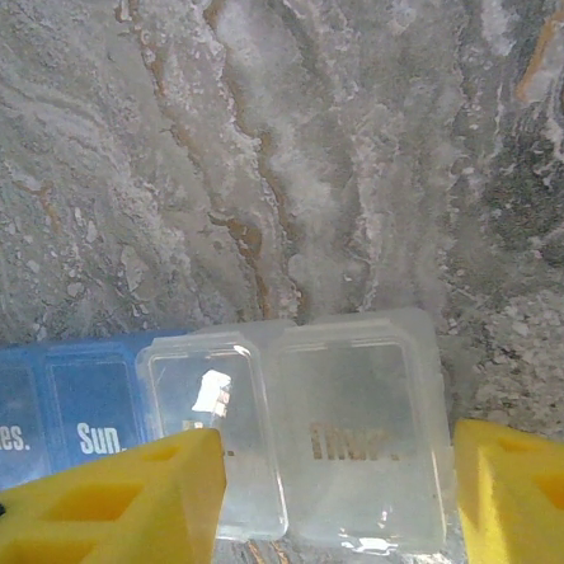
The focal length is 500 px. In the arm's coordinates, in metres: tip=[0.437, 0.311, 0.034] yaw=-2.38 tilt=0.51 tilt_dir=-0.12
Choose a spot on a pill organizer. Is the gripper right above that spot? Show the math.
Pill organizer: pixel (292, 424)
Spot straight below the gripper: (337, 447)
Error right in the picture ~ -0.006 m
Error up in the picture ~ 0.007 m
Picture right, in the arm's axes = (cos(yaw), sin(yaw)) = (cos(-2.38), sin(-2.38)) = (-0.724, -0.690)
Picture up, in the arm's axes = (-sin(yaw), cos(yaw)) = (0.690, -0.724)
Move = error right * picture right + error up * picture up = -0.006 * (-0.724, -0.690) + 0.007 * (0.690, -0.724) = (0.009, -0.001) m
New position = tip + move = (0.437, 0.311) + (0.009, -0.001) = (0.446, 0.310) m
Length of the move = sqrt(0.009**2 + (-0.001)**2) = 0.009 m
Lined up (within 0.02 m)? 0.009 < 0.02, so yes
